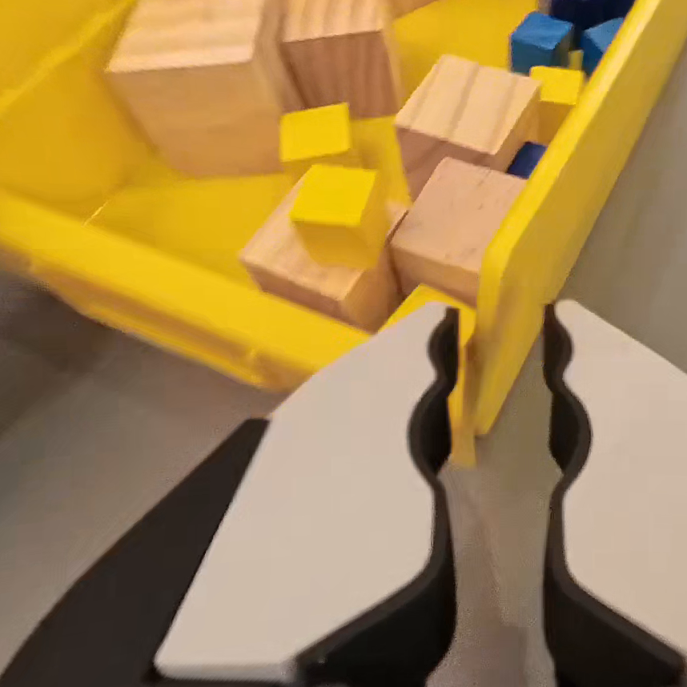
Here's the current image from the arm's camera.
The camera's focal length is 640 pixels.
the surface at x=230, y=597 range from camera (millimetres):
73
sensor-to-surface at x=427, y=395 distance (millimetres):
98
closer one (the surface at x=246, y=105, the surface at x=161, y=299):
surface at x=161, y=299
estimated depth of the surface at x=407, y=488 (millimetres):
82
